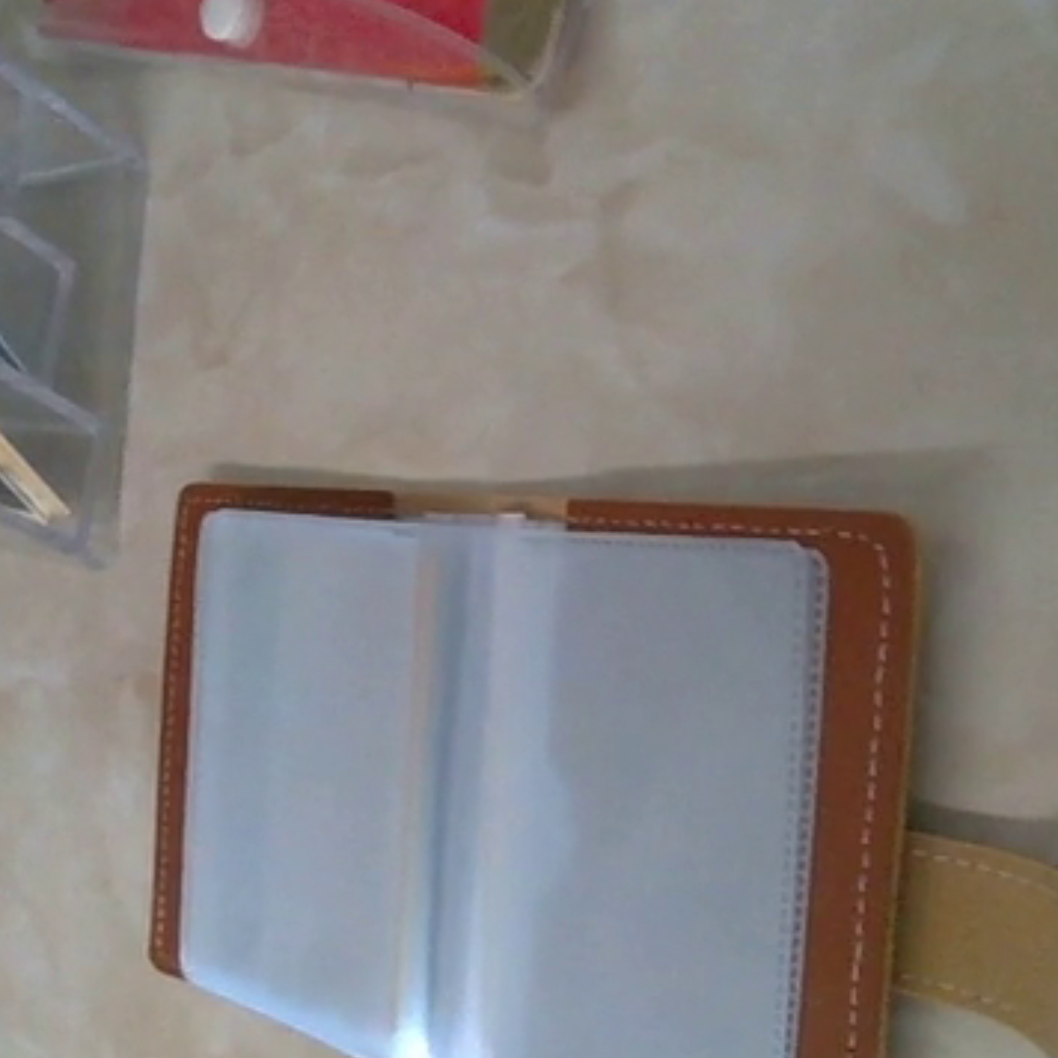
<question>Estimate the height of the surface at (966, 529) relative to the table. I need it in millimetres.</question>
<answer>The surface at (966, 529) is 0 millimetres above the table.</answer>
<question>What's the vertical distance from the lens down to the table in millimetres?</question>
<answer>The lens's height over the table is 157 millimetres.</answer>
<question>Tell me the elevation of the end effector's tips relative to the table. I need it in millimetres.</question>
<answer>To bring its tips level with the table, the hand must descend 84 millimetres.</answer>
